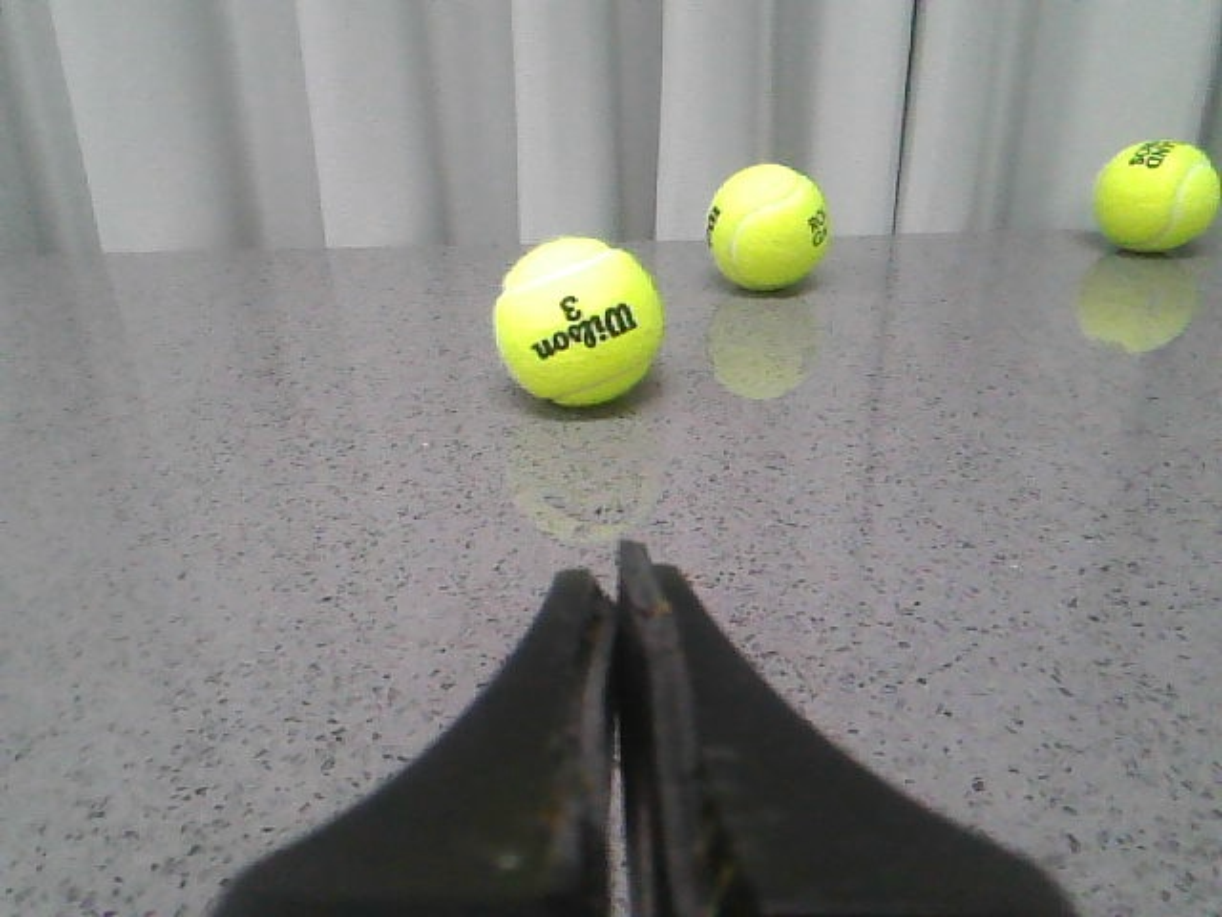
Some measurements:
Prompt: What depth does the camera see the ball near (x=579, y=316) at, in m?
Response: 0.367 m.

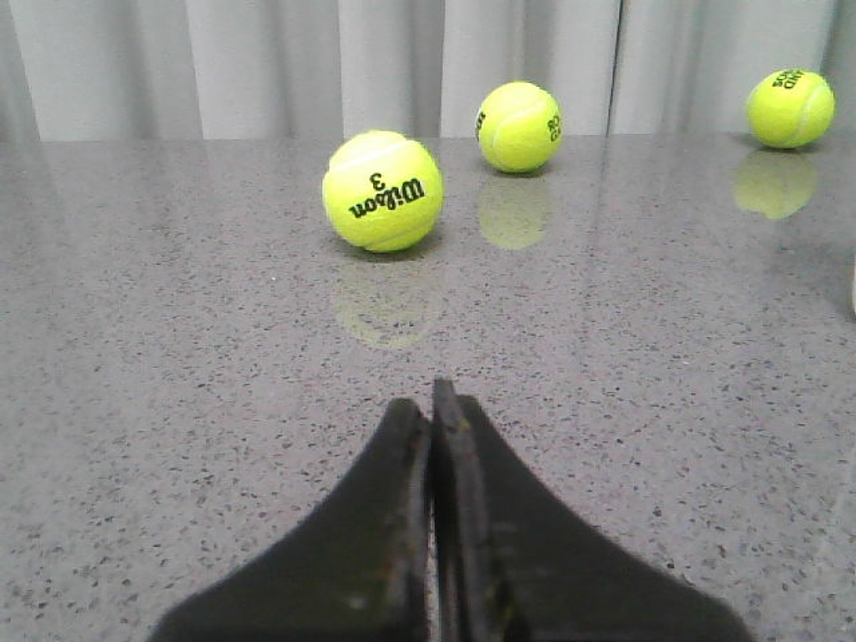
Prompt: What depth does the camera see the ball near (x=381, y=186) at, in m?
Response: 0.360 m.

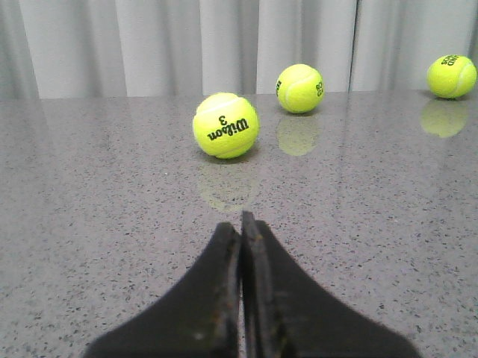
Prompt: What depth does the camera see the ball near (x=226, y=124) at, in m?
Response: 0.368 m.

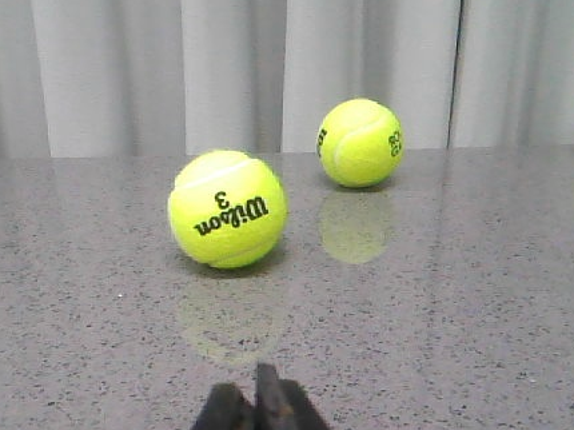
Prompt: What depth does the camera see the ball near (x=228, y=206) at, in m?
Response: 0.366 m.

